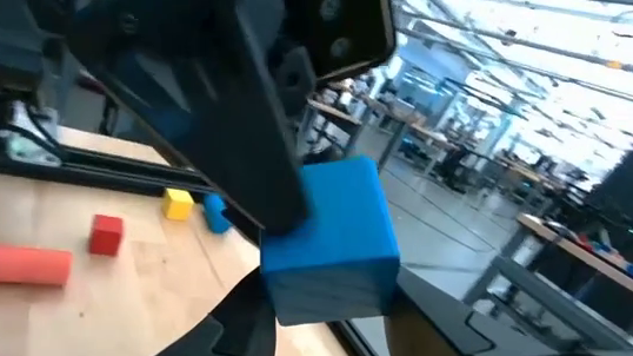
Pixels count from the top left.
(1) Relative to the red block near column 105, row 237, tell me if the cube near column 330, row 264 is right or left in the image.
Solution: Right.
(2) Would a finger opening of 1.3 cm be wide enough for the red block near column 105, row 237? Reply YES or NO.
Solution: NO.
(3) Is the red block near column 105, row 237 supposed to come closer to the camera or go farther from the camera to get to the cube near column 330, row 264?
Solution: Closer.
(4) Quick one: the cube near column 330, row 264 wider than 4 cm? Reply YES or NO.
Solution: NO.
